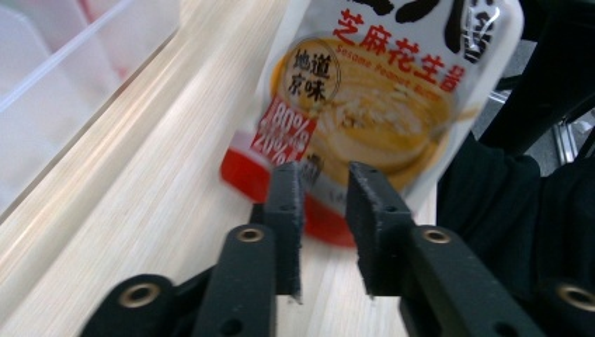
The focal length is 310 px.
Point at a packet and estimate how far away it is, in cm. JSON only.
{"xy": [383, 70], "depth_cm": 13.1}
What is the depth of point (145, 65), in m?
0.197
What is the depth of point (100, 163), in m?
0.159
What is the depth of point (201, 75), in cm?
20.2
